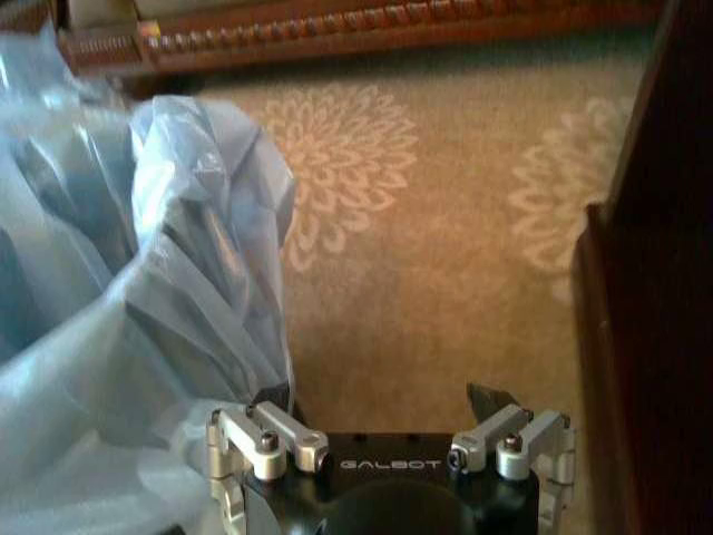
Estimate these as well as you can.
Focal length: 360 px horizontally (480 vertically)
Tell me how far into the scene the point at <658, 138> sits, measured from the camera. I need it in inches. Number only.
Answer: 11.9
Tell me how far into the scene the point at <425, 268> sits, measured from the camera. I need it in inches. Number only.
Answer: 18.8
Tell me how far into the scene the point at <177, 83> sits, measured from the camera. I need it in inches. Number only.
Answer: 37.6
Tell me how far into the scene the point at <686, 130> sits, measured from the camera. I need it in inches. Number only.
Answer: 11.5
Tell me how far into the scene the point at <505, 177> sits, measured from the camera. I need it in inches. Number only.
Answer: 21.1
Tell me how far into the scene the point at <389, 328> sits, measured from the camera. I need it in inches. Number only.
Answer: 17.3
